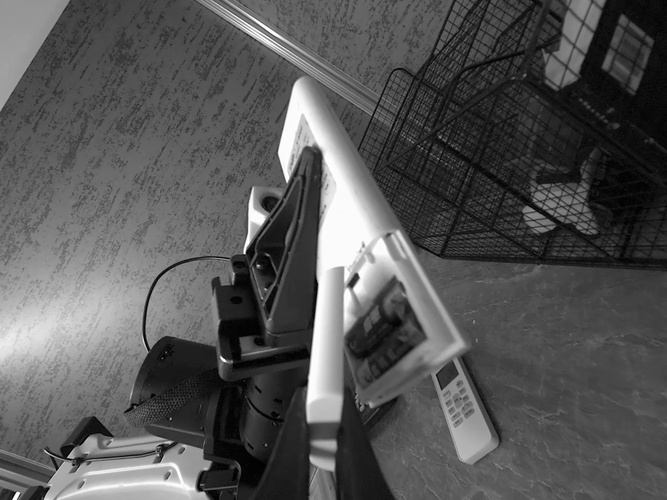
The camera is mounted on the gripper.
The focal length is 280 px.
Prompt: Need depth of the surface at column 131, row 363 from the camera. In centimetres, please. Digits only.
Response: 59.2

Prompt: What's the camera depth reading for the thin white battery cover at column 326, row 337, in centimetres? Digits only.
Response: 8.5

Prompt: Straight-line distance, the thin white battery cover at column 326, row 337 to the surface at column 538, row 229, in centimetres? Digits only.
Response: 38.4

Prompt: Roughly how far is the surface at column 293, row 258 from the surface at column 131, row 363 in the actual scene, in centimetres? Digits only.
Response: 66.6

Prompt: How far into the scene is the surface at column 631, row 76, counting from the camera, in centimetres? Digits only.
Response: 18.0

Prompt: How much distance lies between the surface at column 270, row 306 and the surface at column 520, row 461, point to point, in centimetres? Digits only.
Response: 33.9

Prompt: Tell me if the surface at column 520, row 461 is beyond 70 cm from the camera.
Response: No

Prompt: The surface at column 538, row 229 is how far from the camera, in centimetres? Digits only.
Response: 36.6

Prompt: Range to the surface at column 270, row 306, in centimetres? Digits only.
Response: 13.7

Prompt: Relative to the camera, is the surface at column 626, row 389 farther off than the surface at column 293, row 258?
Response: Yes

